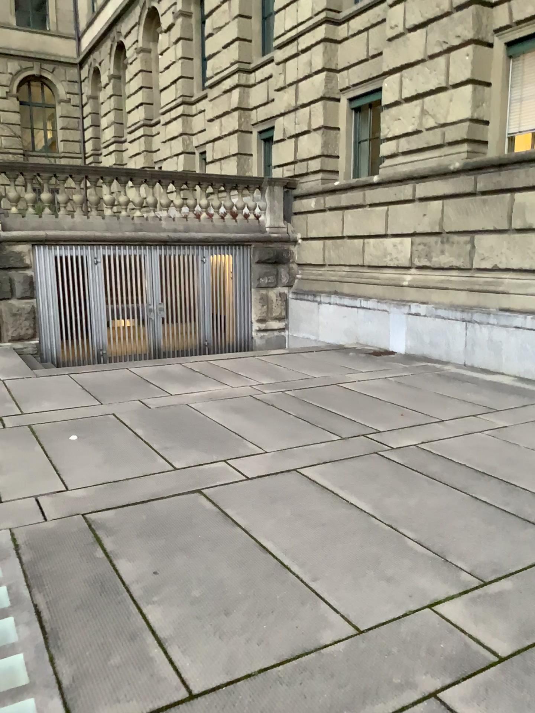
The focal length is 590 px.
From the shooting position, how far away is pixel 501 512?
3488 millimetres

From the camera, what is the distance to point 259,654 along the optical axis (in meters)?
2.27

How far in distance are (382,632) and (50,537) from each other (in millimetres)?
1793

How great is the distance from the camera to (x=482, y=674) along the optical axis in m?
2.17

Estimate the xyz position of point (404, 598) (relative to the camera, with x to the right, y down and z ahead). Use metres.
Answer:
(0.61, 1.12, 2.63)

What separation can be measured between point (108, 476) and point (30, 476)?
52cm

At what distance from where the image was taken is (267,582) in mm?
2766

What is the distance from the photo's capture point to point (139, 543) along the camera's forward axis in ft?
10.3

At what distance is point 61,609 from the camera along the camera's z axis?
2.53 meters

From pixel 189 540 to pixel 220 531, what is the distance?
19 cm

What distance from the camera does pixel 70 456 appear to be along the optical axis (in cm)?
438

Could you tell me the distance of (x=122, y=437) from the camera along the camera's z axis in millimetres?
4820

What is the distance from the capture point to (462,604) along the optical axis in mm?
2592

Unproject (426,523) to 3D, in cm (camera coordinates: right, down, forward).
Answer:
(91, 99, 335)

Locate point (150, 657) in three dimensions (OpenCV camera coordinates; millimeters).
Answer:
(-441, 1174, 2248)

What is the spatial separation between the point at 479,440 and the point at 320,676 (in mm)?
3059
